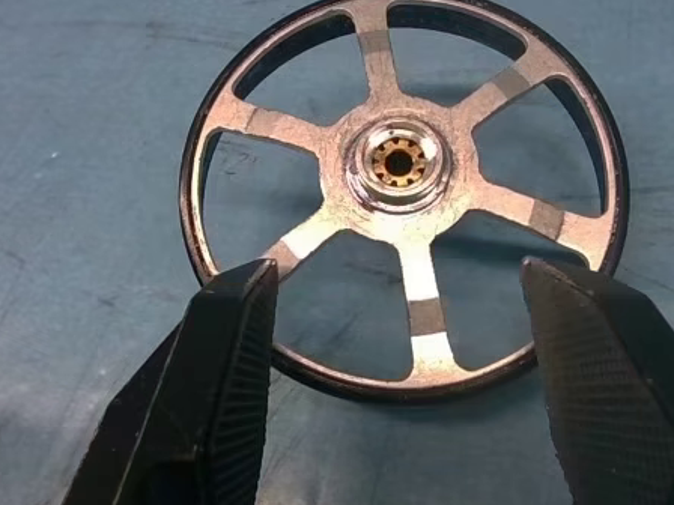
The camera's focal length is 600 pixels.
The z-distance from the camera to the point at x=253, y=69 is 12.3 cm.
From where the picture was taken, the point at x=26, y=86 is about 20.5 cm away.
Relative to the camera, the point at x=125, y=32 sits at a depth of 20.6 cm.
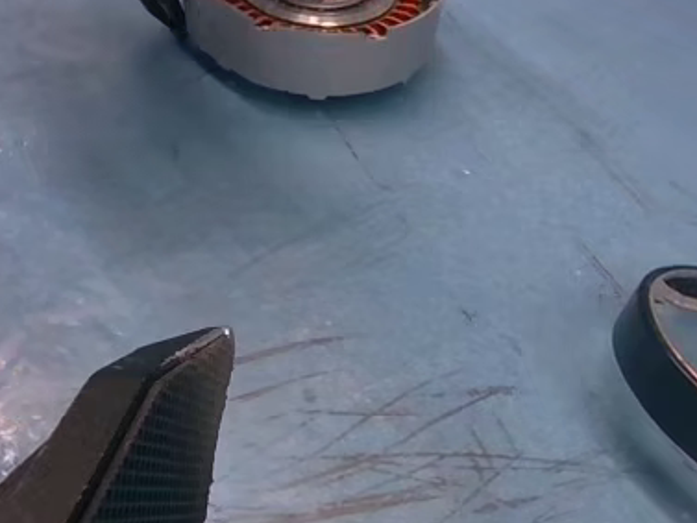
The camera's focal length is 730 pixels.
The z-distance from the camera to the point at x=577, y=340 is 21.2 cm.
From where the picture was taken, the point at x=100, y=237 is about 21.1 cm away.
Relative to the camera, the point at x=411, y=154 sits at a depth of 25.4 cm.
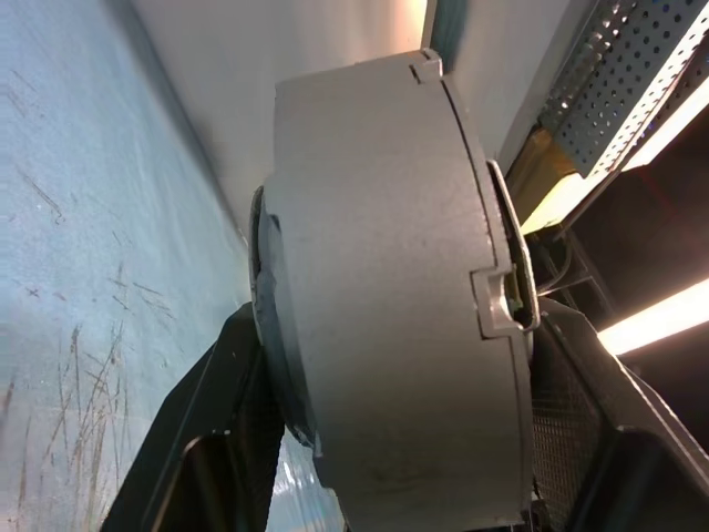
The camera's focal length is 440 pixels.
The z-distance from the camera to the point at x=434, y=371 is 6.5 cm.
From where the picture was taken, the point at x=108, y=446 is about 17.3 cm away.
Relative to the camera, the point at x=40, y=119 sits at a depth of 21.4 cm.
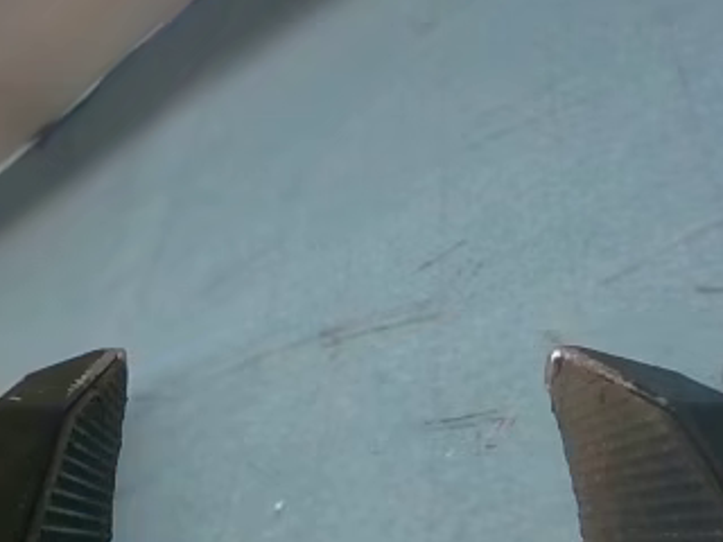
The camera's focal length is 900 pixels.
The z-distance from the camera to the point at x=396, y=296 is 27.2 cm.
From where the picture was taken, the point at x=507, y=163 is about 27.8 cm away.
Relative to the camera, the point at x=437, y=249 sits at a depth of 27.4 cm.
